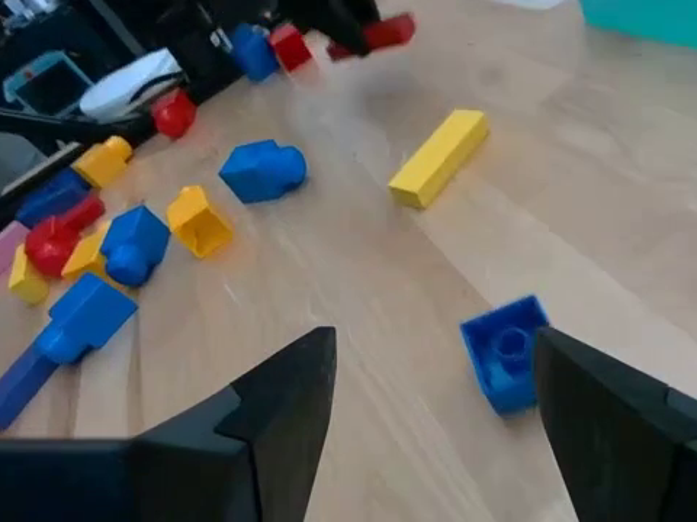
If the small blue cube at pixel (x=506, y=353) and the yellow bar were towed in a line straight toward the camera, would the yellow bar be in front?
no
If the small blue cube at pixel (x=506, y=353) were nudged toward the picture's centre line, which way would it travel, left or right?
left
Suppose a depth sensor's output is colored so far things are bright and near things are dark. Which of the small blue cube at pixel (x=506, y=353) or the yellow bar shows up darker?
the small blue cube
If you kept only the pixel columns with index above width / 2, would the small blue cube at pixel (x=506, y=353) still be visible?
yes
